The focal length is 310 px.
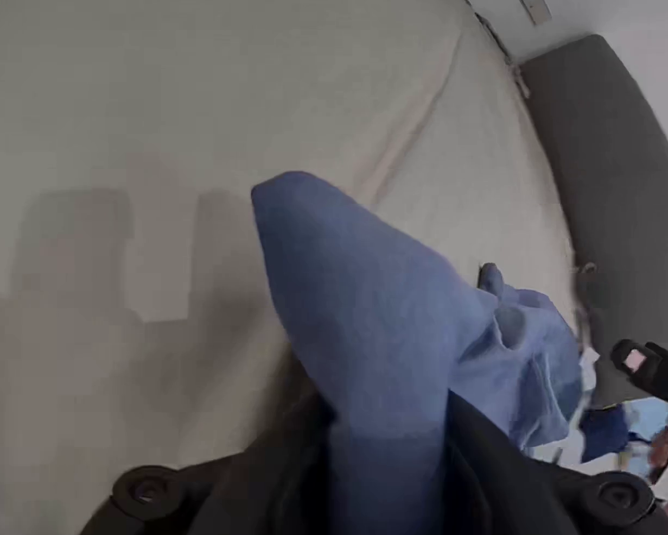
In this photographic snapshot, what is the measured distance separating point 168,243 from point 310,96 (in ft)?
0.435

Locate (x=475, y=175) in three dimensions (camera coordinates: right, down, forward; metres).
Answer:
(0.177, -0.116, 0.348)

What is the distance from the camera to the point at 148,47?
0.376ft

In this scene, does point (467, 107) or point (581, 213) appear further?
point (581, 213)

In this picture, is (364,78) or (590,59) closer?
(364,78)

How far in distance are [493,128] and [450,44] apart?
180 millimetres

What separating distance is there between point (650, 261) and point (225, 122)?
3.650 feet

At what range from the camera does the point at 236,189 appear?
0.144 m

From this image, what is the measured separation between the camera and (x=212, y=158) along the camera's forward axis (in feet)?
0.450

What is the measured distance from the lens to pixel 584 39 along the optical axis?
0.795 m

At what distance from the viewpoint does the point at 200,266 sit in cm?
12.8

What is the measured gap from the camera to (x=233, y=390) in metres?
0.127

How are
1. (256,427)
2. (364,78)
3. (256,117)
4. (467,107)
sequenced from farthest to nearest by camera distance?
(467,107) > (364,78) > (256,117) > (256,427)

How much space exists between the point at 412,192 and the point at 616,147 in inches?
42.66

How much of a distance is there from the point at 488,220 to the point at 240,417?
0.340 meters

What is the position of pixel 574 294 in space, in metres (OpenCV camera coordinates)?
(0.681, 0.093, 0.698)

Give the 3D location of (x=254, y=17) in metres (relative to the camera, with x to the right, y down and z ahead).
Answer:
(-0.062, -0.165, 0.160)

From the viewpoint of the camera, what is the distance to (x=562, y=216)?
828 millimetres

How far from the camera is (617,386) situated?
0.618 m

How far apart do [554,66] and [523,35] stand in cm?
20.3

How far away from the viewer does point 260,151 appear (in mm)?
155

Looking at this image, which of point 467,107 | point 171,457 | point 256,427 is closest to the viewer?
point 171,457

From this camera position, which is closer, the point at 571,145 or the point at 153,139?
the point at 153,139
